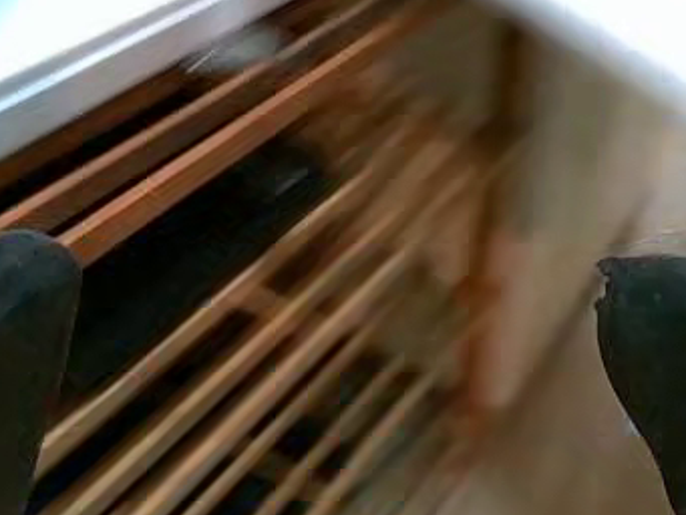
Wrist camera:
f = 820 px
Which is further off, the surface at 678,300 or the surface at 433,302? The surface at 433,302
Where along the depth axis is the surface at 165,417, counting from the camera? Around 46.0 cm
Judging from the image, how far is the surface at 214,310 from the surface at 165,417? Around 6.6 cm
What's the camera's distance to the surface at 214,423? Around 52.6 cm
